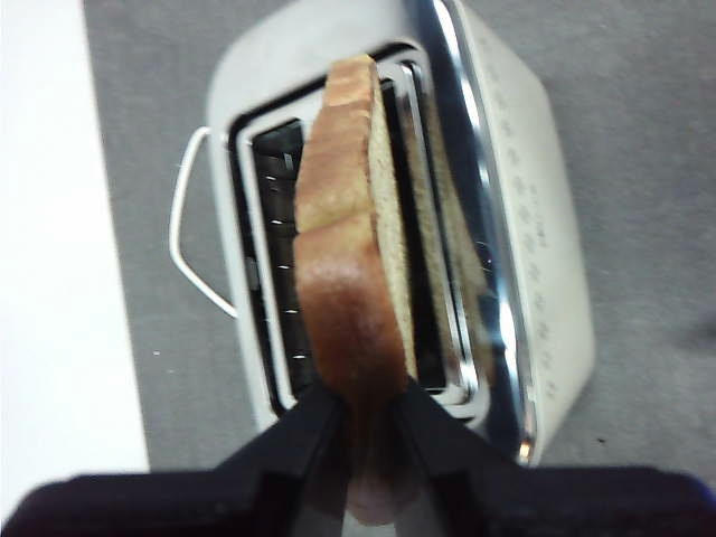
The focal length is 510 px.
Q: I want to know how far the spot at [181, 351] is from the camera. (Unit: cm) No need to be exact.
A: 59
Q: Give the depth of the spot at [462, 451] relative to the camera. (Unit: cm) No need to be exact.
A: 8
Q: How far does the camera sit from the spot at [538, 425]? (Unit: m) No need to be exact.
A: 0.21
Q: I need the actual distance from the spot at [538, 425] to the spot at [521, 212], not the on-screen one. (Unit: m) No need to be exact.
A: 0.09
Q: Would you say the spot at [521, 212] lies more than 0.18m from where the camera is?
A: Yes
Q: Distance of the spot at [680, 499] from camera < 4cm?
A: No
